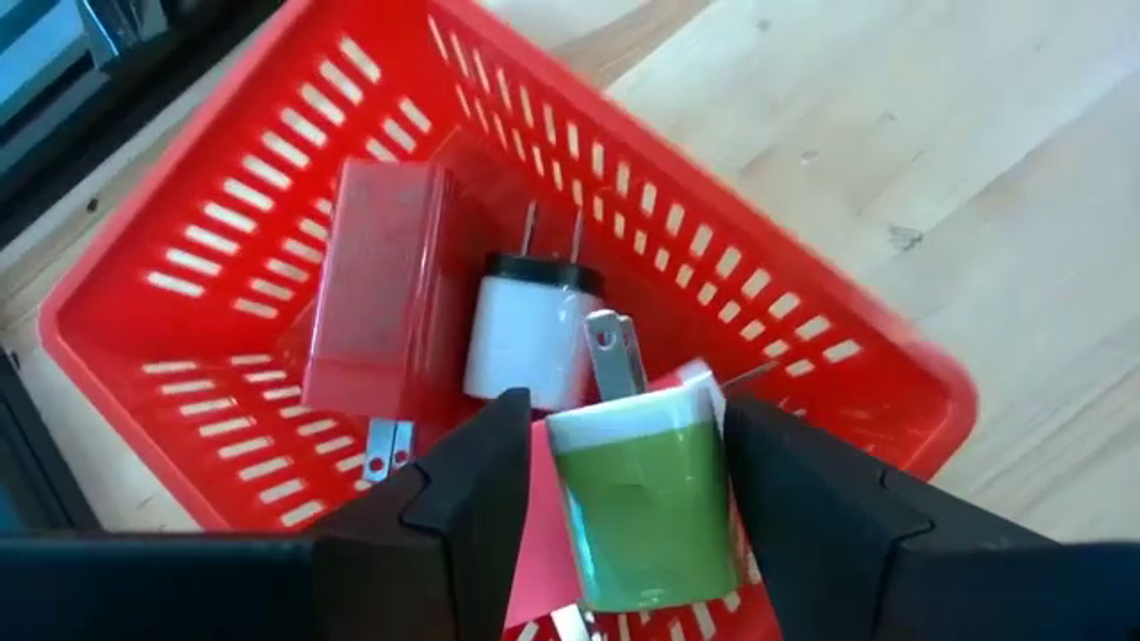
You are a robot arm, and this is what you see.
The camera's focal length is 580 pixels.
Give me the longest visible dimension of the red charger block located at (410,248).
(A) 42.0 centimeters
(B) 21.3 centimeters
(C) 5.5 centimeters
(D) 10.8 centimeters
(C) 5.5 centimeters
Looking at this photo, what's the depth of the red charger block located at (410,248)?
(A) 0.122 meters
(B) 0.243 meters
(A) 0.122 meters
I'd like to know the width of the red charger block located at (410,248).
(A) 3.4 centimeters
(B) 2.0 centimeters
(A) 3.4 centimeters
